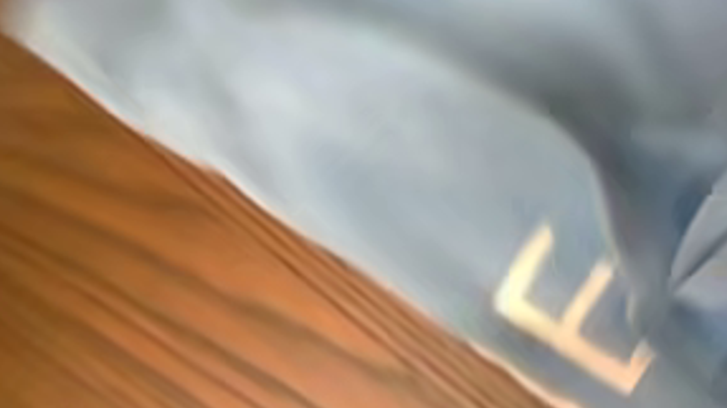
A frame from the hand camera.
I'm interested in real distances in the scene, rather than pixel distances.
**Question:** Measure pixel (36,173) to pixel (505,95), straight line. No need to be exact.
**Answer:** Approximately 15 centimeters

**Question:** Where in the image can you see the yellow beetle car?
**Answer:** The camera can't see the yellow beetle car from here.

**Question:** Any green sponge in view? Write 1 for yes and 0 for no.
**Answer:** 0

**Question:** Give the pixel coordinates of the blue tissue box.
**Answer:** I don't see a blue tissue box.

